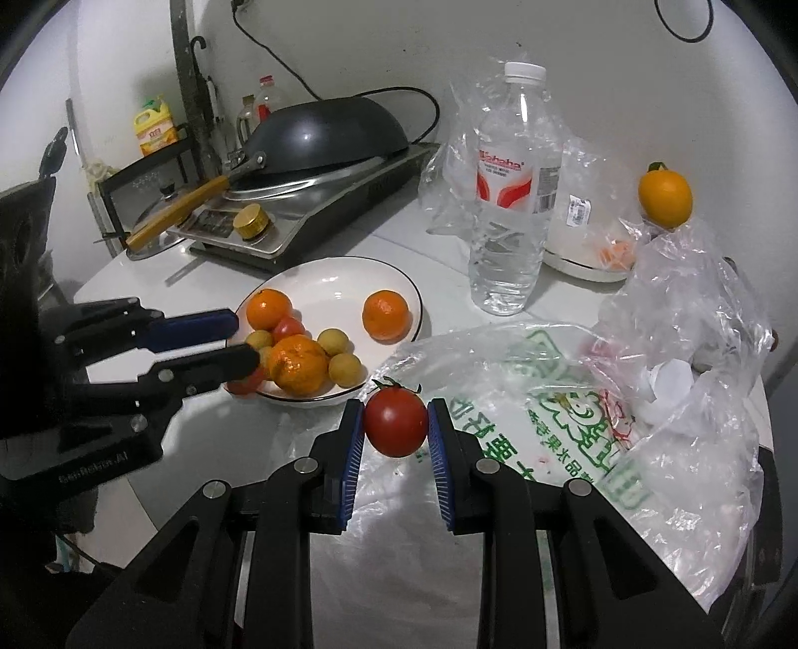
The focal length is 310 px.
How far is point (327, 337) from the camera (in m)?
0.238
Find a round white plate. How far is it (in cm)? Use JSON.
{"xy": [328, 291], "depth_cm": 31.5}
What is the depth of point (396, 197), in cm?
51.0
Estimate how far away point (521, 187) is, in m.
0.194
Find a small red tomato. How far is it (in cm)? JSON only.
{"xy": [394, 418], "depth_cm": 11.1}
